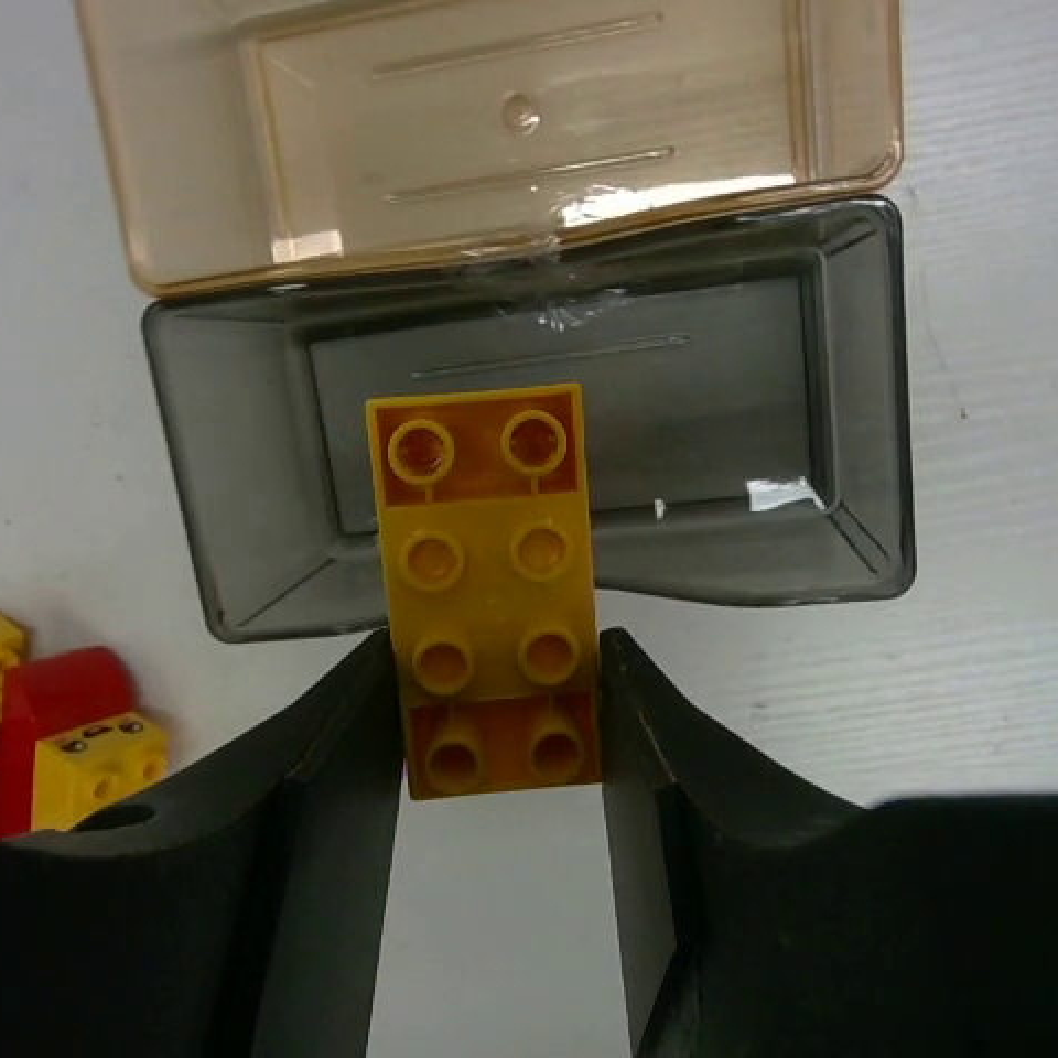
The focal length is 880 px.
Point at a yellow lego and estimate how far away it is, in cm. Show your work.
Location: (490, 578)
Endpoints: (473, 393), (504, 791)
Apparent size = sqrt((504 - 473)**2 + (791 - 393)**2) = 399 px
Physical size ~ 6.3 cm
Depth = focal length * physical size / apparent size = 880 * 6.3 / 399 = 13.9 cm
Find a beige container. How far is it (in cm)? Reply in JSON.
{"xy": [181, 155], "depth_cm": 20.3}
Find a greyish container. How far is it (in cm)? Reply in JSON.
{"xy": [247, 519], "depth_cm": 22.1}
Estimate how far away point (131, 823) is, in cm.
7.2
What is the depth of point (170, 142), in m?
0.199
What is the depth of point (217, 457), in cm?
21.0
